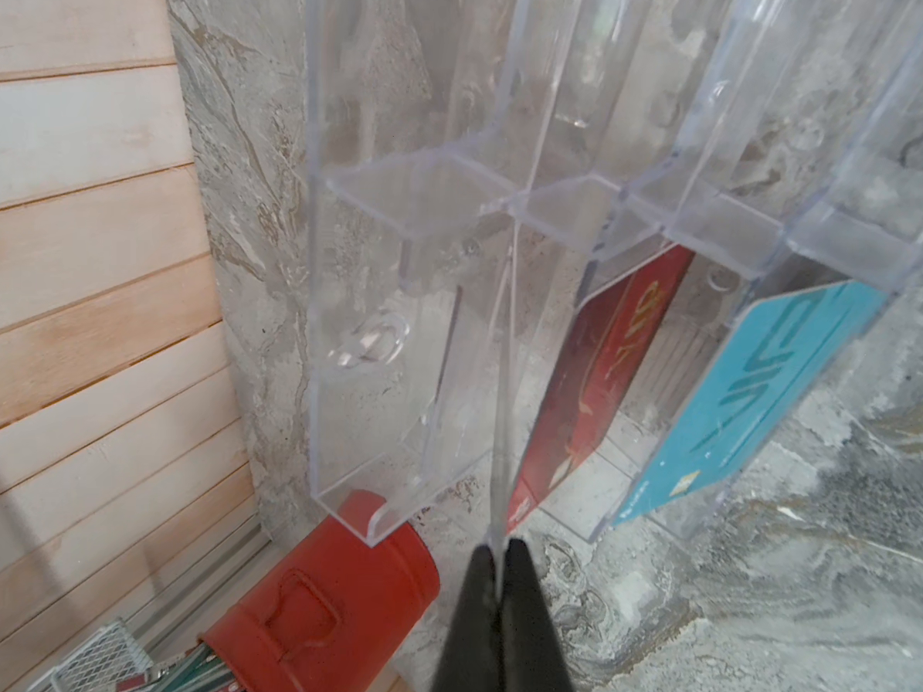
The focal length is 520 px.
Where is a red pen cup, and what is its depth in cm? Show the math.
Position in the image: (335, 614)
Opposite edges: (278, 562), (381, 670)
Size in the image = √((381 − 278)² + (670 − 562)²) = 149 px
Physical size ≈ 8.7 cm
Depth = focal length × physical size ÷ size in the image = 520 × 8.7 ÷ 149 = 30.4 cm
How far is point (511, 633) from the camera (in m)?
0.071
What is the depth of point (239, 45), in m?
0.255
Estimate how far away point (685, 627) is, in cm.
23.1
